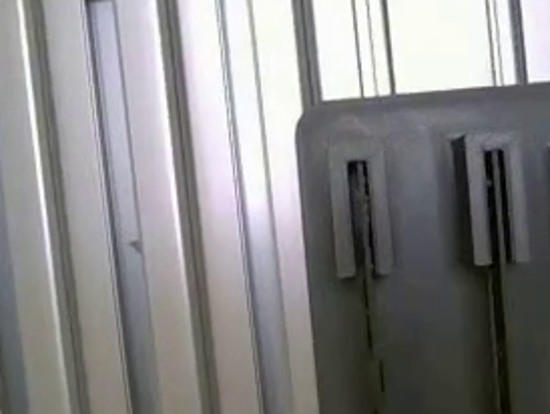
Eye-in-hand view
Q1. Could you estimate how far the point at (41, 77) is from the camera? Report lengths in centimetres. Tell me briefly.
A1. 24.5 cm.

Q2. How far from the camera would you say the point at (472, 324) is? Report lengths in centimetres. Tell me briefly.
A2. It's roughly 22.4 cm from the lens.

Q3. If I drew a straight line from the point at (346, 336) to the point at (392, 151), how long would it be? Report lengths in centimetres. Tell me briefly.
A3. I get 5.5 cm.

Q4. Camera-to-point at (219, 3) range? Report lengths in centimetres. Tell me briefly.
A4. Depth: 24.2 cm.

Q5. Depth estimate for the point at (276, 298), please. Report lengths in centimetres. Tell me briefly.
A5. Close to 23.8 cm.

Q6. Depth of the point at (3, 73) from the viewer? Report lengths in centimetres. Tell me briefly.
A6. Close to 24.5 cm.

